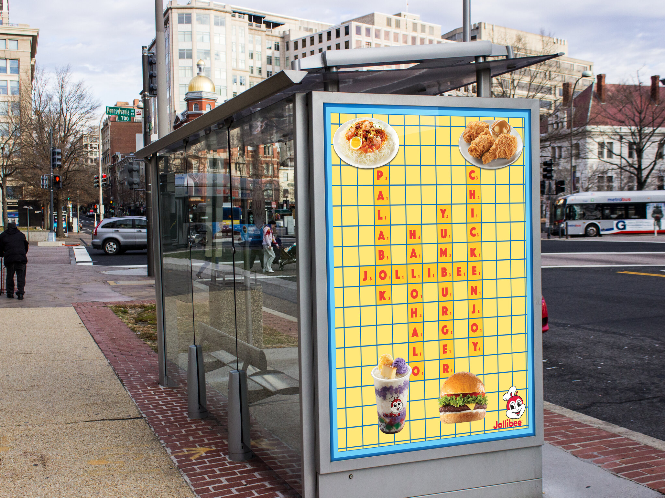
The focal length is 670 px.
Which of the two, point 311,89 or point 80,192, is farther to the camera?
point 80,192

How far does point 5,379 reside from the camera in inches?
264

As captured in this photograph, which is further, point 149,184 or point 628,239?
point 628,239

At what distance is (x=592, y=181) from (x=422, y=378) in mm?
66545

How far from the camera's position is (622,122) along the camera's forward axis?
57978mm

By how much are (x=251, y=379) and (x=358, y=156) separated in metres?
1.79

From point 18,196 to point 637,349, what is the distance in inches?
2966

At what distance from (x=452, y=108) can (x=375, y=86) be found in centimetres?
63

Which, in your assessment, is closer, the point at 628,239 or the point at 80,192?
the point at 628,239

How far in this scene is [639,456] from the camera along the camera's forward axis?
4627mm

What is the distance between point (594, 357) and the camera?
814 cm

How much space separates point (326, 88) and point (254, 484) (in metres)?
2.40

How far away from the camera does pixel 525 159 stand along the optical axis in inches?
150

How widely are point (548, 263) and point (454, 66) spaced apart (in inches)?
747

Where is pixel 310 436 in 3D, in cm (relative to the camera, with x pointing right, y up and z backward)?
(-12, -100, -355)

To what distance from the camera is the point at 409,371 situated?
142 inches

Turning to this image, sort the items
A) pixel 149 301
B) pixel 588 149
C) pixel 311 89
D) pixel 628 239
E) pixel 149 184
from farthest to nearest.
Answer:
1. pixel 588 149
2. pixel 628 239
3. pixel 149 184
4. pixel 149 301
5. pixel 311 89

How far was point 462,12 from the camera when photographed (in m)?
15.4

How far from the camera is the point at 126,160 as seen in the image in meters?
22.2

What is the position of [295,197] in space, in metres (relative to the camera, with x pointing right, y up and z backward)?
(-0.19, 0.26, -3.41)

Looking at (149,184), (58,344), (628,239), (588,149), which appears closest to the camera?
(58,344)

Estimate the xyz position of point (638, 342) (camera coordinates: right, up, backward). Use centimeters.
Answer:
(404, -124, -893)

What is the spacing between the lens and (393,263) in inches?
141
